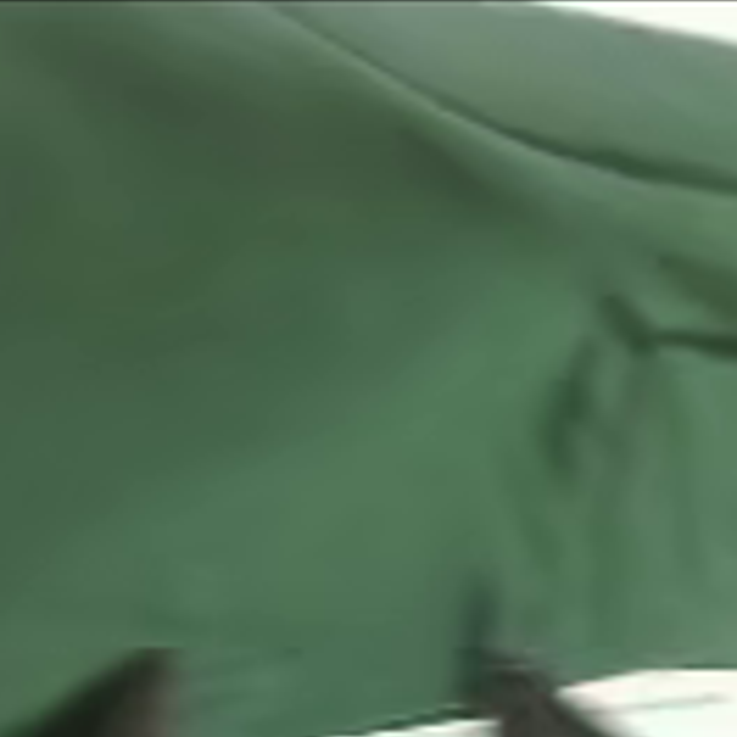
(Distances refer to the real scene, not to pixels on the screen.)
As the crow flies, point (728, 86) to point (672, 97) is 2.1 centimeters.
Between point (661, 131) and point (644, 58), the distance is 1.8 centimeters.
Point (728, 86) appears at a camera distance of 35.4 centimeters.
The estimated depth of point (644, 58) from the camera is 33.8 centimeters.
